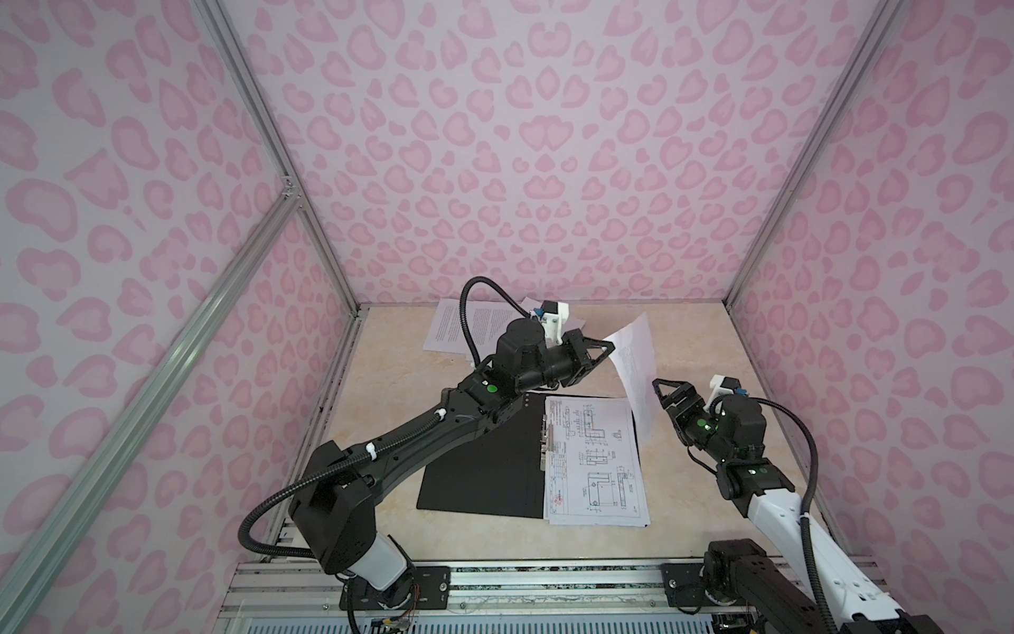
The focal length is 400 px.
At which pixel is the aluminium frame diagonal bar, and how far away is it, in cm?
(288, 201), 90.6 cm
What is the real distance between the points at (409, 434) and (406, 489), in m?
0.453
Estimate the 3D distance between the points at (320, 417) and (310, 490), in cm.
65.3
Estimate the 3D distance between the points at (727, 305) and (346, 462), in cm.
119.0
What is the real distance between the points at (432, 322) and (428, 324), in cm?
1.3
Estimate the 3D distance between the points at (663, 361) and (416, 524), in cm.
74.5
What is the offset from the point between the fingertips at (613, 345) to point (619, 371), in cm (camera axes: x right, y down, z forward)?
0.9, 4.5, -0.6
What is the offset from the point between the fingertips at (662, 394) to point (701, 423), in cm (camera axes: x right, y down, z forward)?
2.9, 3.5, -11.9
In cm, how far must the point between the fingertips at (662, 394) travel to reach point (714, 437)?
16.3
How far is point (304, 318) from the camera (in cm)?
102.8
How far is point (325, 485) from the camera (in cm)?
48.3
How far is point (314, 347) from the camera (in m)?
1.073
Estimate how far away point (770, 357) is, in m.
1.093
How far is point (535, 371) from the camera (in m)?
0.620
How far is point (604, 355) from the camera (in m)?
0.679
